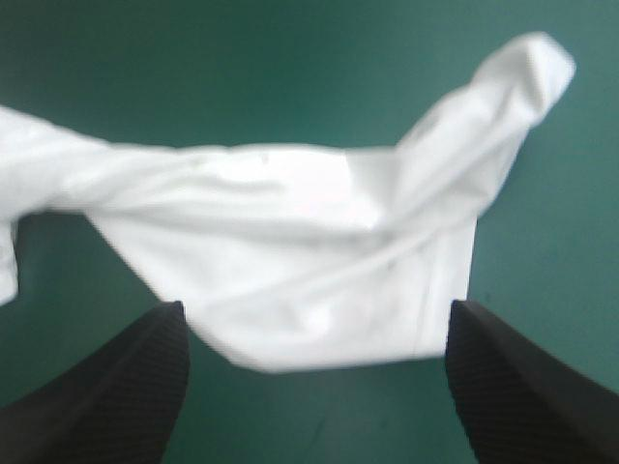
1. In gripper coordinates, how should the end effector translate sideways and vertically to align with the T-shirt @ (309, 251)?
Move the gripper 0.1 centimeters left and 6.0 centimeters down.
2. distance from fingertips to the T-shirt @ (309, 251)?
18.4 centimeters in a straight line.
